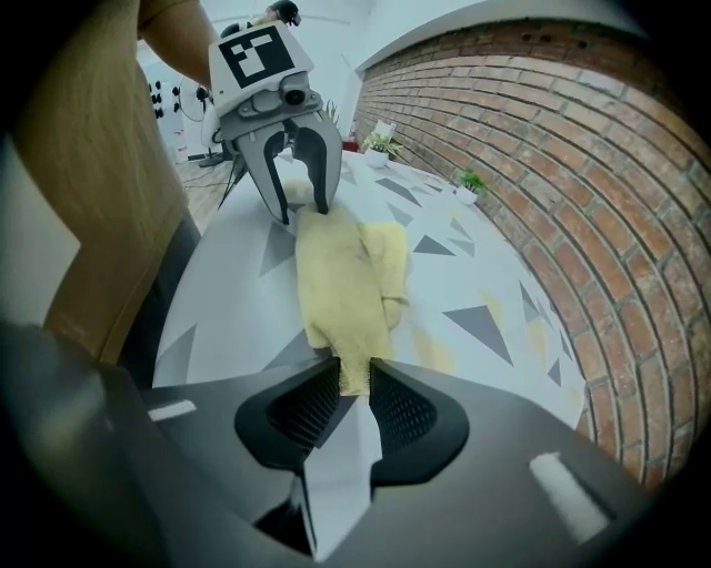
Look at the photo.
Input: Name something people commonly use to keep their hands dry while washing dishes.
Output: People commonly wear rubber gloves to keep their hands dry while washing dishes.
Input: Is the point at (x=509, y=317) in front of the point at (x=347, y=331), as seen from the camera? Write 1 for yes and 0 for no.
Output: 0
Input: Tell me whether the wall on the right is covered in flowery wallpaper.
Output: No, the wall on the right is made of bricks.
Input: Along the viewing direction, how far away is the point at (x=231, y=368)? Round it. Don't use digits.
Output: Nine centimetres
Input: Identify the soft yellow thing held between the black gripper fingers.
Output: It's a yellow cloth.
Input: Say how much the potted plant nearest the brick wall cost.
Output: I can't tell what the plant cost from a photo.
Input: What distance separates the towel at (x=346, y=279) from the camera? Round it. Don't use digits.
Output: Thirteen centimetres
